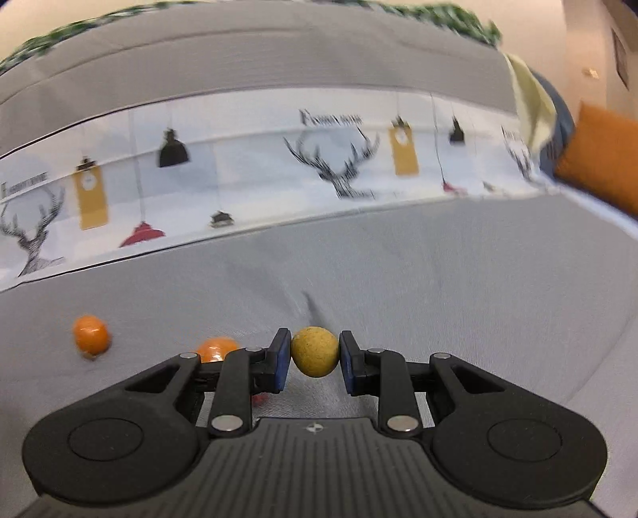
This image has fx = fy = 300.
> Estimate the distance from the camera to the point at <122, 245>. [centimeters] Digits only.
39.7
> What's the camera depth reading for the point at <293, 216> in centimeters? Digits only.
45.5
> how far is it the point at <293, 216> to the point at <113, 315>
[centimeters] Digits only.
29.5
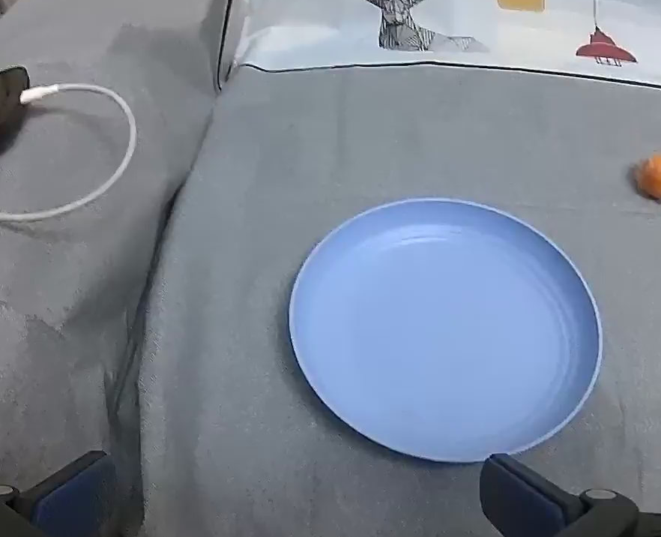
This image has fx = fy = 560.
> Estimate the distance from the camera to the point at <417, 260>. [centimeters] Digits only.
38.5
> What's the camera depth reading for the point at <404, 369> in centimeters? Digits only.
33.5
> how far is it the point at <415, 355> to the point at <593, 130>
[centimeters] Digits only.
31.8
